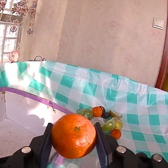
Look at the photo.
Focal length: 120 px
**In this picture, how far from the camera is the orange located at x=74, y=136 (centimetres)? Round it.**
about 9 cm

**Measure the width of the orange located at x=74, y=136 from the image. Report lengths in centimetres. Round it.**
about 4 cm

